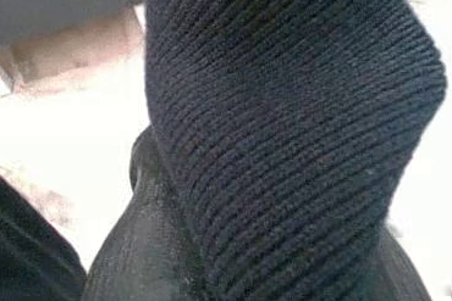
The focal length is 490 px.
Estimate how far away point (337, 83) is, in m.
0.06
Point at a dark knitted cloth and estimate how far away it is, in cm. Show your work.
Location: (296, 83)
Edges: (165, 165), (404, 165)
Size in the image = 404 - 165 = 239 px
Physical size: about 3.0 cm
Distance = focal length * physical size / size in the image = 490 * 3.0 / 239 = 6.2 cm
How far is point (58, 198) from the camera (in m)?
0.96
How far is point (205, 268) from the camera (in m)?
0.06
